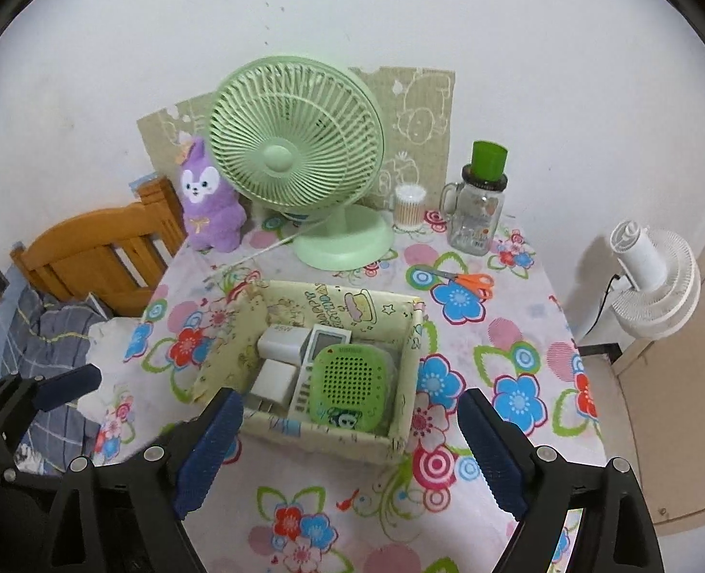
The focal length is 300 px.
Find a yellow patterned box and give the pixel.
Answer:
(275, 425)

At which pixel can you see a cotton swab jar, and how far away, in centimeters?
(410,208), 49.0 centimeters

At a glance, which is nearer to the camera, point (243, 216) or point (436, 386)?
point (436, 386)

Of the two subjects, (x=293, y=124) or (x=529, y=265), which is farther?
(x=529, y=265)

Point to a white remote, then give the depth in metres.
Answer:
(325, 339), 0.326 metres

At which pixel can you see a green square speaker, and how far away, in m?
[348, 388], 0.276 m

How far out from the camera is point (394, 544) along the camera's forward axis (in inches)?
8.19

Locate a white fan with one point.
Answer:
(650, 280)

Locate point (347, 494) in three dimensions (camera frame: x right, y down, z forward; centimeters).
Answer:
(-0.4, 21.2, 24.9)

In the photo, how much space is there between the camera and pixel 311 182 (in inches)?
12.47

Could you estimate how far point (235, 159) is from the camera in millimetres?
305

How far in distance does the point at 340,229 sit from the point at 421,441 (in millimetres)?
347

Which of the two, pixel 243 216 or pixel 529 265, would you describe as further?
pixel 243 216

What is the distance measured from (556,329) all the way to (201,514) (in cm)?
53.4

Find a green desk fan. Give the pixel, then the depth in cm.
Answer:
(296,150), 28.3 cm

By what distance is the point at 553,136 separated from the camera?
1.404ft

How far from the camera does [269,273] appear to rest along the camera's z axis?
0.48 meters

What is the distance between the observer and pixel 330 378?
0.913 ft

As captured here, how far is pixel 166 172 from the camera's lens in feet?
1.68

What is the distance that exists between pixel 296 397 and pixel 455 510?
0.21 meters

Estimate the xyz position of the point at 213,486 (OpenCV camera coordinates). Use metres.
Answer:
(-0.160, 0.224, 0.253)

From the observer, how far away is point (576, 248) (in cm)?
61.8

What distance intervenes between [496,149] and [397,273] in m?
0.24
